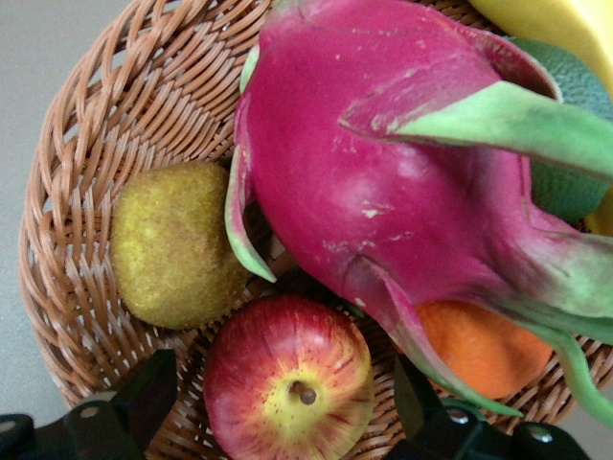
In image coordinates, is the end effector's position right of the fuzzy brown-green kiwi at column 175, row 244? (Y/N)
Y

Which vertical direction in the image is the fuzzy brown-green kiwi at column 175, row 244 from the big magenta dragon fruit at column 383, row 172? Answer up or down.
down

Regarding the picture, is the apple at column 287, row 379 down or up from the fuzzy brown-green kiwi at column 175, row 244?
down

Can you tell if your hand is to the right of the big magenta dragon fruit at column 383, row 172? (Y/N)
N

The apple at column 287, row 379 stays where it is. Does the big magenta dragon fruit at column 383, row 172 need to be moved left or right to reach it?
left

